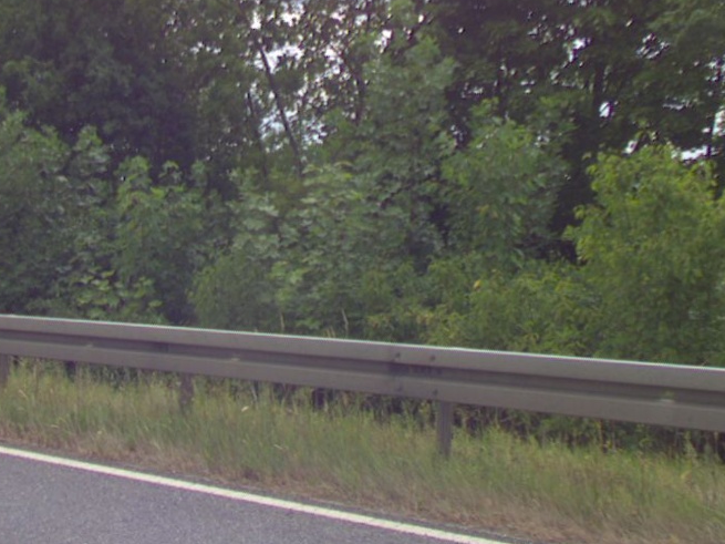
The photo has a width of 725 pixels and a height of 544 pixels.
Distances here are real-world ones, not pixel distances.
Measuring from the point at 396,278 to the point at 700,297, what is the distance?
8.52ft

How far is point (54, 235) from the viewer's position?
12965mm

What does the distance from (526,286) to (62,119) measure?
9385 mm

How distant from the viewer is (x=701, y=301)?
8108mm

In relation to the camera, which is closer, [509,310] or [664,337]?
[664,337]

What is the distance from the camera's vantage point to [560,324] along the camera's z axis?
890cm

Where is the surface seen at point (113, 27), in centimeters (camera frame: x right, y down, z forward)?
(-395, -380, 1715)

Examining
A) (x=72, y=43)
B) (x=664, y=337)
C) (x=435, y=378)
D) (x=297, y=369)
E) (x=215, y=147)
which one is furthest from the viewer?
(x=215, y=147)

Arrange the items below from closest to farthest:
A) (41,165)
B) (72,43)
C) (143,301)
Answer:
(143,301) < (41,165) < (72,43)

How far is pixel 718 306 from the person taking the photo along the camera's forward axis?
8060mm

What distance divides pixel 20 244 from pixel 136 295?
229 cm

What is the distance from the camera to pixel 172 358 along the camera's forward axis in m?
7.44

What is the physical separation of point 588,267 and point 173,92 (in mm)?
10114

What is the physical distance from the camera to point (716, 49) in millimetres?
13872

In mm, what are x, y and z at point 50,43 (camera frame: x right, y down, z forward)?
(-5147, -3674, 17636)

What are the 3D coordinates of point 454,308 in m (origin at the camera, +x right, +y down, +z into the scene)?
(0.73, 0.29, 9.74)

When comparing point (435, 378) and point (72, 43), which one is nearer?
point (435, 378)

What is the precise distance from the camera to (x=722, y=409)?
577cm

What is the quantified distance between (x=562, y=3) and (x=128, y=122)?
6409mm

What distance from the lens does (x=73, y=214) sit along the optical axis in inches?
481

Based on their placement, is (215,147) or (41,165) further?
(215,147)

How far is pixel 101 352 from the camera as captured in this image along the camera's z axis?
7.76m

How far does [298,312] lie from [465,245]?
1700mm
